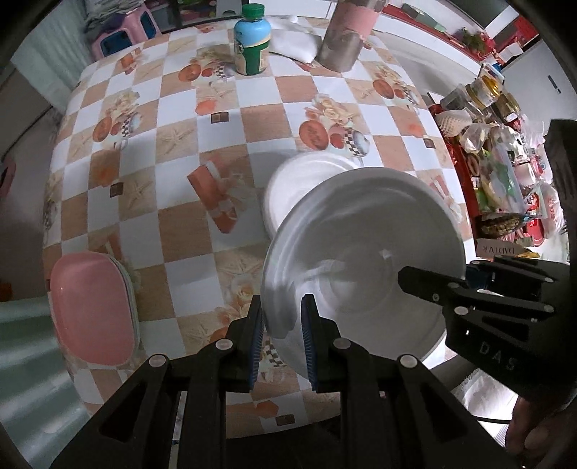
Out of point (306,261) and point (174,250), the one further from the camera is point (174,250).
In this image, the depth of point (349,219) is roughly 13.8 cm.
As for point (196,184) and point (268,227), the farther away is point (196,184).
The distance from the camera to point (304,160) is 21.4 cm.
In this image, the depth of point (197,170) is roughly 24.6 cm.
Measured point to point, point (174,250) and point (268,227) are 12.0 cm apart.
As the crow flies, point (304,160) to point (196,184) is 13.0 cm.
